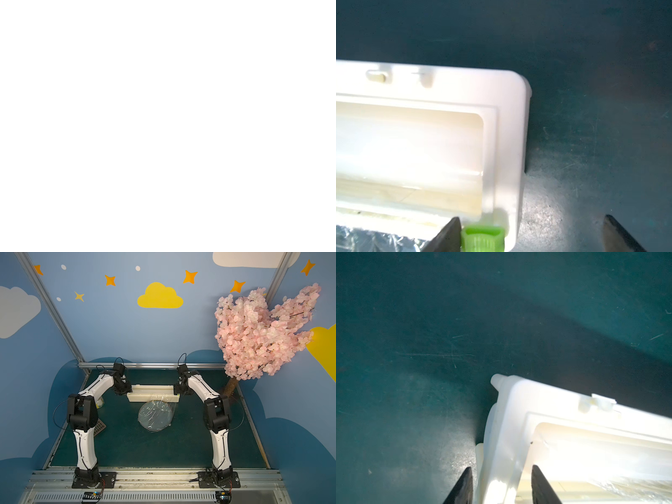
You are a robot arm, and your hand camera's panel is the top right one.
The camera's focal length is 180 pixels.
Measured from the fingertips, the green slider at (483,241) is 0.9 inches away.
